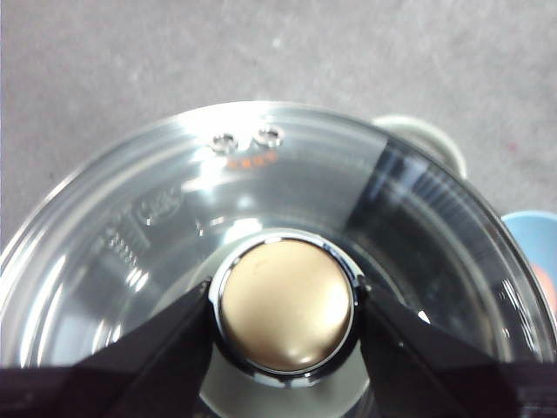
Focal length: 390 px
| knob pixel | (286, 303) |
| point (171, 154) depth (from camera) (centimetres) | 20.6 |
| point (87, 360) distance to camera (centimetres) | 6.4 |
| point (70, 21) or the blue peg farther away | not found |
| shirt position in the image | not in view |
